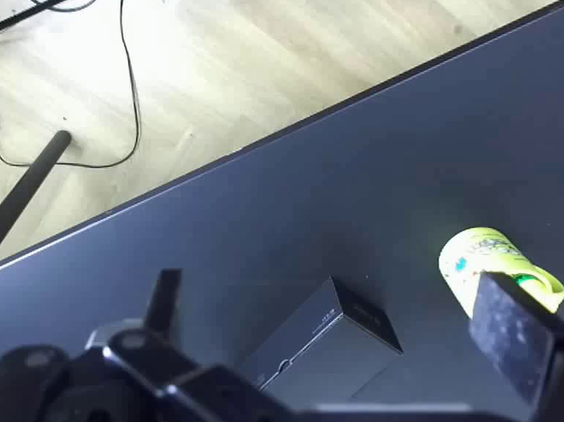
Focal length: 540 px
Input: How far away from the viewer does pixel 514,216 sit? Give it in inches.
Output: 26.2 inches
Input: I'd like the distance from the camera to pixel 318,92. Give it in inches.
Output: 52.1 inches
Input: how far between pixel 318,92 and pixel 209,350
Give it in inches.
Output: 31.3 inches
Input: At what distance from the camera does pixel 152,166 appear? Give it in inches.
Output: 53.5 inches
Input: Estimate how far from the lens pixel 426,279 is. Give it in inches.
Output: 27.4 inches
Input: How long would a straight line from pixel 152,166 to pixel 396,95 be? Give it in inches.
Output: 35.3 inches
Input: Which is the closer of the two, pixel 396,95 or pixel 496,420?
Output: pixel 496,420
